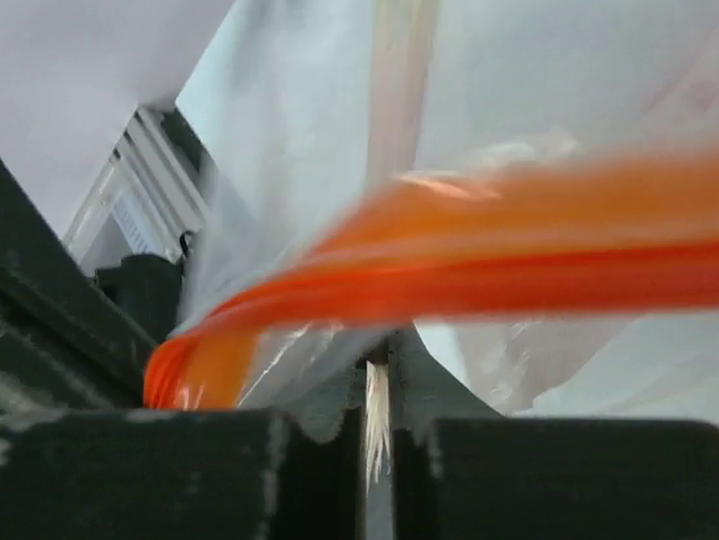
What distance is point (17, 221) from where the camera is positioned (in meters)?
0.077

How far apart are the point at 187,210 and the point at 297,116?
0.180 m

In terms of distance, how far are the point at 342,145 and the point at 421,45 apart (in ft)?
0.362

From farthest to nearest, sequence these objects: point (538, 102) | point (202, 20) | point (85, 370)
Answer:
point (202, 20) → point (538, 102) → point (85, 370)

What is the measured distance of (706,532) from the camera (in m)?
0.029

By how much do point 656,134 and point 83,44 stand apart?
0.571 meters

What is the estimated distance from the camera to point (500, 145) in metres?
0.386

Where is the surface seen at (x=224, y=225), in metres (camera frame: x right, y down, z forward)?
(-0.141, -0.047, 0.548)

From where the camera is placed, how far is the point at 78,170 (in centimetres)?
67.9

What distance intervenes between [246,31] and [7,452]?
59.6 centimetres

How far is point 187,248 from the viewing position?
57.7cm

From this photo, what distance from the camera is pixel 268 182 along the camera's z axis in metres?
0.524

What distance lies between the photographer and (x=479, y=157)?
395 mm

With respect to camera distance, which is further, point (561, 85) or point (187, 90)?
point (187, 90)

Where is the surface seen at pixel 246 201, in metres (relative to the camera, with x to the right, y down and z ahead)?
(-0.117, -0.071, 0.538)

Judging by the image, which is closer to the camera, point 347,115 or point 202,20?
point 347,115

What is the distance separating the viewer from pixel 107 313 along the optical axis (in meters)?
0.074
